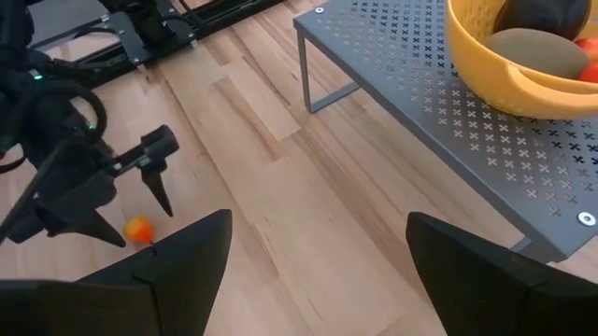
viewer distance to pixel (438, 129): 24.1 cm
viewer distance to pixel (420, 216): 10.4 cm
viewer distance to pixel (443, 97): 25.7 cm
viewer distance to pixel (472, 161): 22.3 cm
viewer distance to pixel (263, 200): 39.7 cm
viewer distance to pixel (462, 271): 8.0 cm
